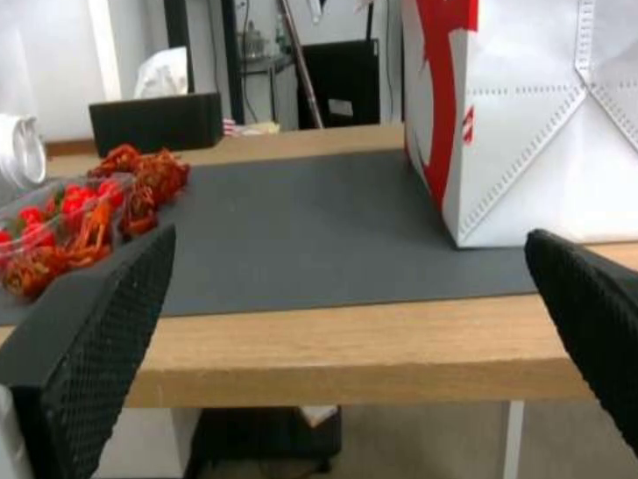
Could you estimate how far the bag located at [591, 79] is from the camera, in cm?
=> 31.6
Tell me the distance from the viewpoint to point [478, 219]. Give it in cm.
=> 34.2
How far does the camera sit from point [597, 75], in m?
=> 0.315
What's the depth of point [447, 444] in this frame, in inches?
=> 51.0
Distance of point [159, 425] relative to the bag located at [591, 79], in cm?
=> 116.5
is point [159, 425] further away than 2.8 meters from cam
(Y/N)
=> N.
